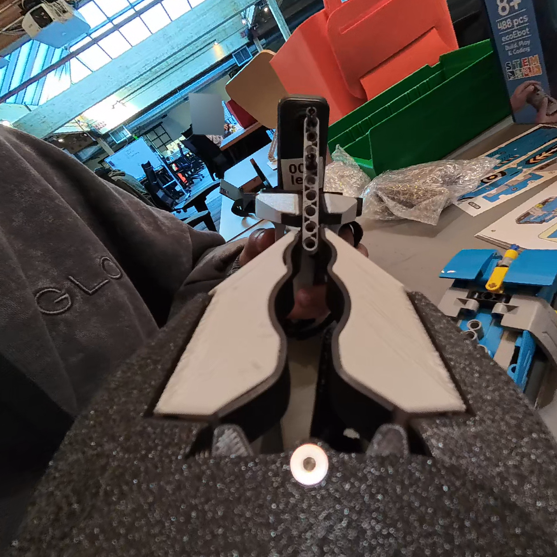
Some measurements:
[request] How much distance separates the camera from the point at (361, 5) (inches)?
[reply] 20.7 inches, roughly.
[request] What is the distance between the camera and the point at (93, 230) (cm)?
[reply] 33.9 centimetres.
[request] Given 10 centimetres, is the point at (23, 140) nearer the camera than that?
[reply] no
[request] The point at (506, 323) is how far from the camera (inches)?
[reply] Approximately 6.3 inches.
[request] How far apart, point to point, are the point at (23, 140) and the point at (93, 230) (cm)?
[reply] Roughly 9.4 centimetres.
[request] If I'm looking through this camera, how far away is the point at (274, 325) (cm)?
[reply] That's 8.5 centimetres.
